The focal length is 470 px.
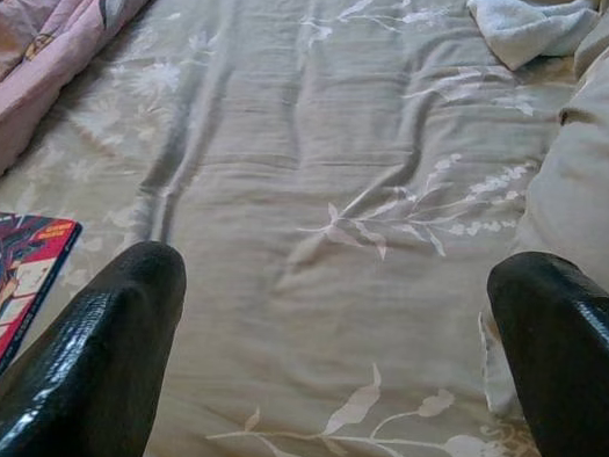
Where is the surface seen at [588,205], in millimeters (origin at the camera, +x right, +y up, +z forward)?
(208, 17, 341)

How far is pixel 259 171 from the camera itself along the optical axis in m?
0.56

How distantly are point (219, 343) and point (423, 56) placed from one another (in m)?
0.47

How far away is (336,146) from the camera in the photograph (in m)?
0.56

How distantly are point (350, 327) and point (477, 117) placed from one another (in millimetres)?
313

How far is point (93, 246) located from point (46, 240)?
5.8cm

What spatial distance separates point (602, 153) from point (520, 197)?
12.1cm

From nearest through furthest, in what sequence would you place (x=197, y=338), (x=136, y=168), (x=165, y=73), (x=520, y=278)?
(x=520, y=278)
(x=197, y=338)
(x=136, y=168)
(x=165, y=73)

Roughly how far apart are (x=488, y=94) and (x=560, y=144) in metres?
0.19

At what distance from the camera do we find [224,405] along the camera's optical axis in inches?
15.45

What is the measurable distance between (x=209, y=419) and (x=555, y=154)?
1.244 ft

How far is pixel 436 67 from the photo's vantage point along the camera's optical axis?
0.62 meters

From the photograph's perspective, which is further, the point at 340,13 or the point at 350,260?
the point at 340,13

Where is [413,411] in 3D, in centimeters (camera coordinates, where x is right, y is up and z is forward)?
(8.7, -14.7, 36.8)

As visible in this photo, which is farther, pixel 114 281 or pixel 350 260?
pixel 350 260

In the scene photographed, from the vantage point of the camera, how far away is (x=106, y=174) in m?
0.58

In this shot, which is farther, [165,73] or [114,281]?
[165,73]

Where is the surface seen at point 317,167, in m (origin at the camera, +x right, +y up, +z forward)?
(0.013, 0.071, 0.547)

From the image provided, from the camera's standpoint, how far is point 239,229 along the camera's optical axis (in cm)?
50.7

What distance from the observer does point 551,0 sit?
65.0 centimetres

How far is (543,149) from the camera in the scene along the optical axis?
0.52 meters

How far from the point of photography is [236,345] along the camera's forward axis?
1.390 feet

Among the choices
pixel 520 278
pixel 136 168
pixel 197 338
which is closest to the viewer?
pixel 520 278
